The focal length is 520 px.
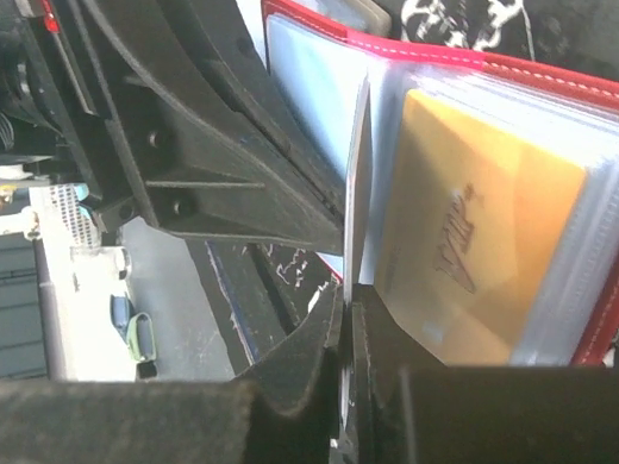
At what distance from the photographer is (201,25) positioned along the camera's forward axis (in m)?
0.18

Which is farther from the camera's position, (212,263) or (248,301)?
(212,263)

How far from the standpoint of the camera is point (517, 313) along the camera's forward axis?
0.438 feet

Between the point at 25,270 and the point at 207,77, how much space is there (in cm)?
286.7

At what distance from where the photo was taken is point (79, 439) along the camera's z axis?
0.03 m

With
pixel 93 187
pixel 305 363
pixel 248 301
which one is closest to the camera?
pixel 305 363

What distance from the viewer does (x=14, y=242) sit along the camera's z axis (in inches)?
109.10

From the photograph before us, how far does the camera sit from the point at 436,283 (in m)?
0.15

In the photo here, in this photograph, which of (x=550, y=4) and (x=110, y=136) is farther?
(x=110, y=136)

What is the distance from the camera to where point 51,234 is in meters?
1.11

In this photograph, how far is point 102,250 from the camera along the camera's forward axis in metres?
1.03

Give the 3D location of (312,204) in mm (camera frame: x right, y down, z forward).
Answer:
(1, -9, 174)

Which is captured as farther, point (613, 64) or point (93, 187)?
point (93, 187)

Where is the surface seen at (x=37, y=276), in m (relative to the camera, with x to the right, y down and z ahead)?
(-1.354, 0.224, 2.704)

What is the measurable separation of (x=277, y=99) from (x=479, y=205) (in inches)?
3.45

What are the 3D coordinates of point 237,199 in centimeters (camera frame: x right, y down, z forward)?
(-2.6, -1.2, 19.4)

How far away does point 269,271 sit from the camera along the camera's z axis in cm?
38.2

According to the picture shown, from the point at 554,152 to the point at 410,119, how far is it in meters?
0.04

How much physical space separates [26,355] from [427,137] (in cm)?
270.1

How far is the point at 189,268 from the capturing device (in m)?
0.59

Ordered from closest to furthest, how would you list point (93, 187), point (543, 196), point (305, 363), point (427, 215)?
point (305, 363) → point (543, 196) → point (427, 215) → point (93, 187)

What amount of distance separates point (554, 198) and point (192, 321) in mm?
534

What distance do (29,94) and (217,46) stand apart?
0.291 feet
